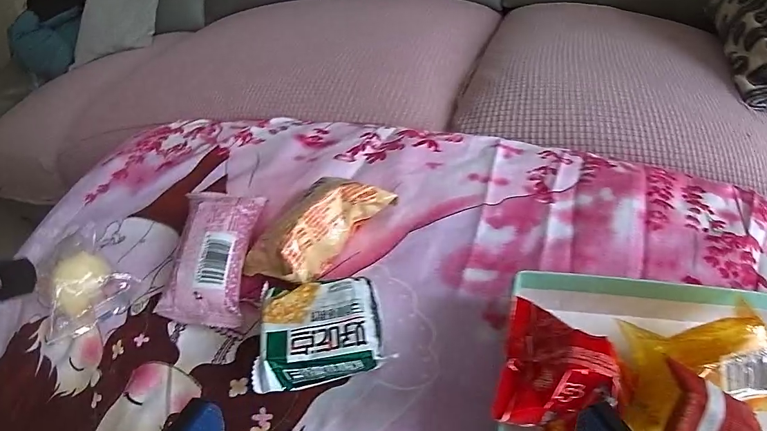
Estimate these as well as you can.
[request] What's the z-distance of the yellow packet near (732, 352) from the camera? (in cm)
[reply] Approximately 14.9cm.
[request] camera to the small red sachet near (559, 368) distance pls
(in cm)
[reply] Roughly 15.8cm from the viewpoint.
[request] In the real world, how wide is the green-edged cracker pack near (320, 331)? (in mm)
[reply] About 65mm, judging by the image.
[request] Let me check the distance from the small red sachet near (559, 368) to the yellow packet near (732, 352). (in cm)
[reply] 9.1cm or so.
